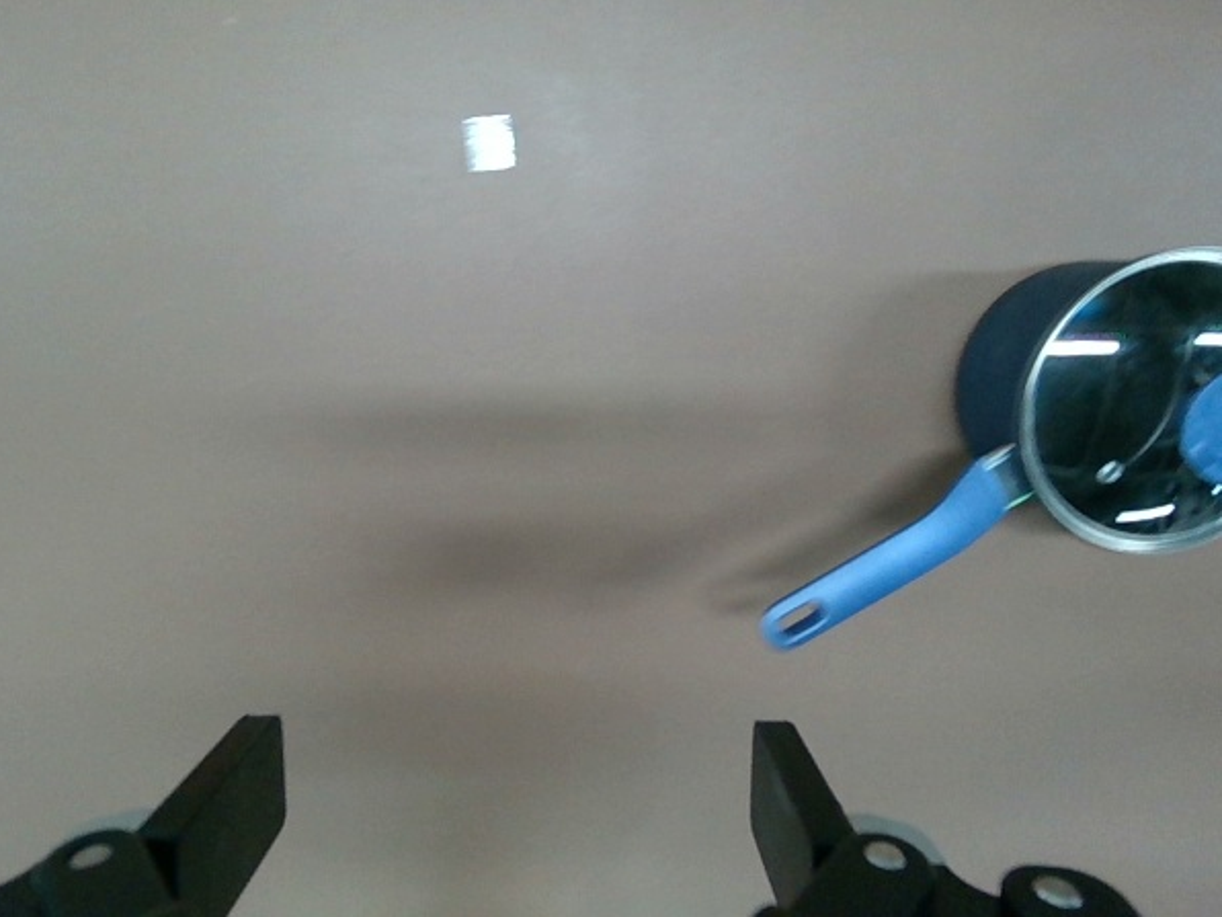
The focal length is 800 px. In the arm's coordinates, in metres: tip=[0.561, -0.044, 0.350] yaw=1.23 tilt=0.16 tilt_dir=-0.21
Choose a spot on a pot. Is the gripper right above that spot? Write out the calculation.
Pot: at (1038, 399)
Spot straight below the gripper: (543, 394)
Gap right in the picture ≈ 0.274 m
Gap up in the picture ≈ 0.008 m
Picture right, in the arm's axes = (cos(yaw), sin(yaw)) = (cos(1.23), sin(1.23)) = (0.334, 0.942)
Picture up, in the arm's axes = (-sin(yaw), cos(yaw)) = (-0.942, 0.334)
Move = gap right × picture right + gap up × picture up = 0.274 × (0.334, 0.942) + 0.008 × (-0.942, 0.334) = (0.084, 0.261) m
New position = tip + move = (0.561, -0.044) + (0.084, 0.261) = (0.645, 0.217) m
Distance to move = √(0.084² + 0.261²) = 0.274 m
Lined up (within 0.02 m)? 0.274 ≥ 0.02, so no
